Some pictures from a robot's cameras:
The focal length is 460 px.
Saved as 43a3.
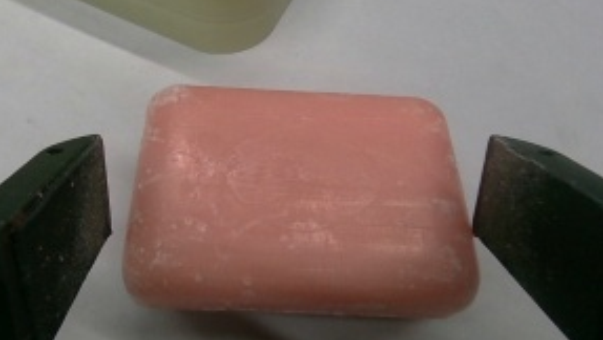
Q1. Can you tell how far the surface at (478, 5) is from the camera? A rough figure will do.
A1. 18 cm

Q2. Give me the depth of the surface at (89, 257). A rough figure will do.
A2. 8 cm

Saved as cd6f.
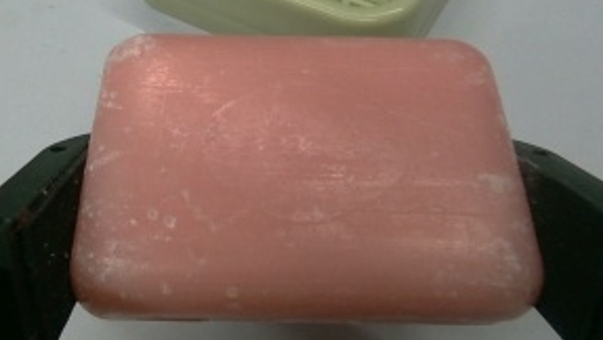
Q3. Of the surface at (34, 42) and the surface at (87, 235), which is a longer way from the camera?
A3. the surface at (34, 42)

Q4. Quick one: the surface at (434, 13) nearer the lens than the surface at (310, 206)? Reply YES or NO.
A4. NO

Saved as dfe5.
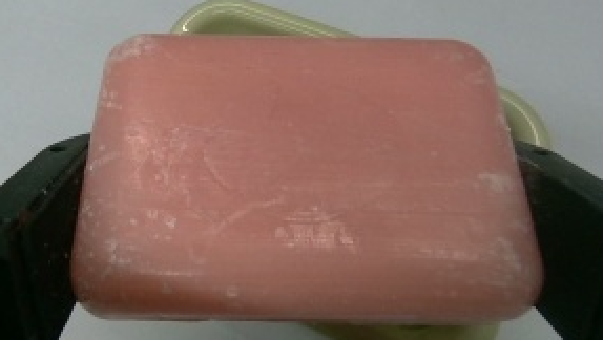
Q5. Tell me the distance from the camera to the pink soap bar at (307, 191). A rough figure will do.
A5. 7 cm

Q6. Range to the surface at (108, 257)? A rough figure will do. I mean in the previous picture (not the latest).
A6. 7 cm

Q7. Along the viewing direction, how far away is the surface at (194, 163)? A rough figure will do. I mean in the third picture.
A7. 7 cm

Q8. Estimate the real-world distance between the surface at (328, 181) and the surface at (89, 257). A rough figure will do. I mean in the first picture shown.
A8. 5 cm

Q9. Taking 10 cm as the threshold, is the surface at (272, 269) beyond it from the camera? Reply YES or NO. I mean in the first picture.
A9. NO

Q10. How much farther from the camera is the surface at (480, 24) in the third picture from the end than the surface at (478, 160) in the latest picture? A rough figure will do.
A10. 10 cm

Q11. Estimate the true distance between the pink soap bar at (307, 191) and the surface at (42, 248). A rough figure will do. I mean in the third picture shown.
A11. 4 cm

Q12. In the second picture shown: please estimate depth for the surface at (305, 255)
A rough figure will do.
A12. 7 cm

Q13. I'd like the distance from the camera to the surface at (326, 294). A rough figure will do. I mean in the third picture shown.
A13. 7 cm

